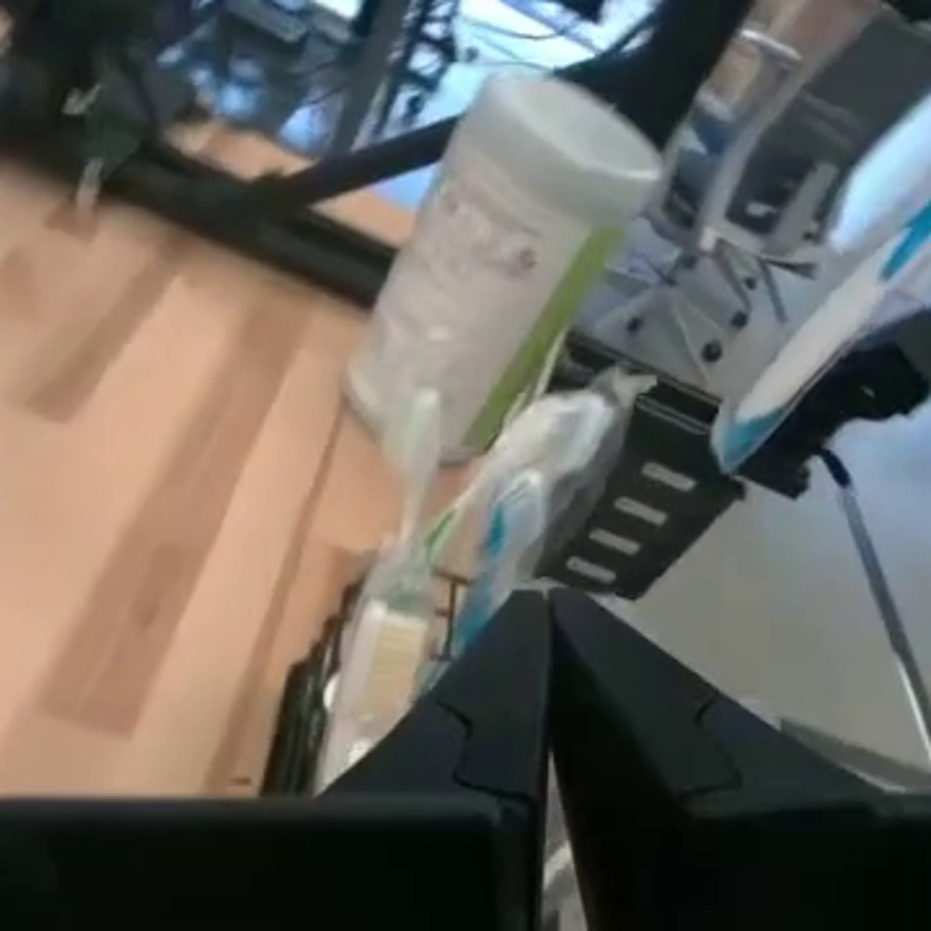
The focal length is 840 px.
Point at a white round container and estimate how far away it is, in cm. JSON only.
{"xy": [549, 177], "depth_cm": 40.8}
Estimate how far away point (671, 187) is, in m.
2.31
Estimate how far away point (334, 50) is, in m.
2.70
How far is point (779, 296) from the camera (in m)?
3.62
